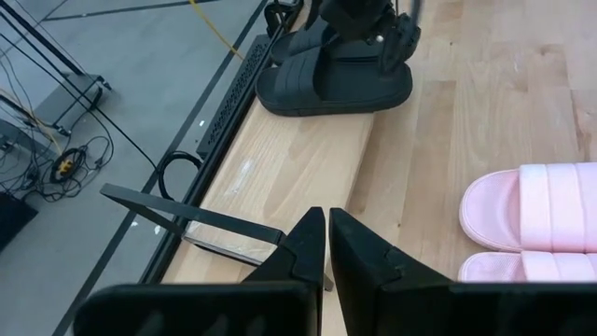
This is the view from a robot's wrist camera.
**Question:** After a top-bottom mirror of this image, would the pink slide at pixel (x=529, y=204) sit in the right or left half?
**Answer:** Right.

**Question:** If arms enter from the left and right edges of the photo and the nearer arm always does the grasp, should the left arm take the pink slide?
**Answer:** No.

